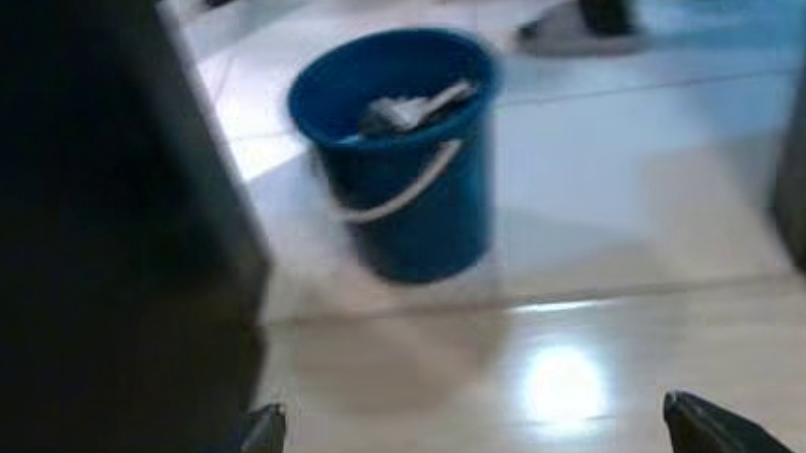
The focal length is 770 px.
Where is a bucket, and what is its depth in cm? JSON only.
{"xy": [396, 150], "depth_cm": 91.9}
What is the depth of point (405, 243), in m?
1.063
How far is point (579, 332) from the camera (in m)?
1.028
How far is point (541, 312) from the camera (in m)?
1.065
